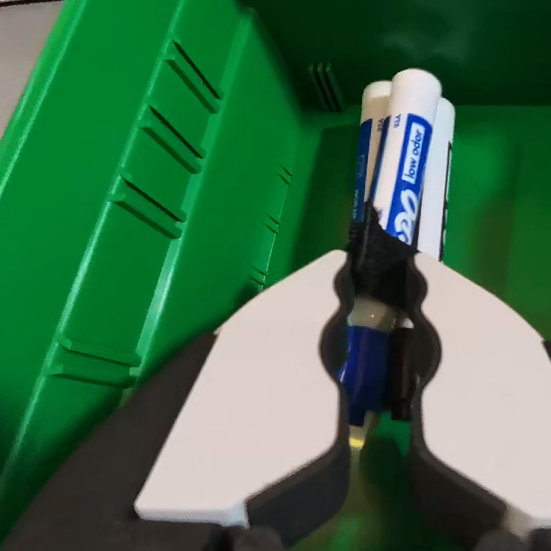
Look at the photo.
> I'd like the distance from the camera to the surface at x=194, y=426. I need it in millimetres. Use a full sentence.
Looking through the camera, the surface at x=194, y=426 is about 81 millimeters away.
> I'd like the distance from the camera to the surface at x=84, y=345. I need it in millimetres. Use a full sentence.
Looking through the camera, the surface at x=84, y=345 is about 135 millimeters away.
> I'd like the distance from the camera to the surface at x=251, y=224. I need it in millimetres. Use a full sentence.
Looking through the camera, the surface at x=251, y=224 is about 191 millimeters away.
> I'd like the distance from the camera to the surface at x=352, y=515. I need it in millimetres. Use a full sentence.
Looking through the camera, the surface at x=352, y=515 is about 155 millimeters away.
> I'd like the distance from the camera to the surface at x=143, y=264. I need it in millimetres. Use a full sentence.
Looking through the camera, the surface at x=143, y=264 is about 151 millimeters away.
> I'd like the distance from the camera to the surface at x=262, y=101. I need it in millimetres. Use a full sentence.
Looking through the camera, the surface at x=262, y=101 is about 191 millimeters away.
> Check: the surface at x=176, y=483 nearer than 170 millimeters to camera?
yes
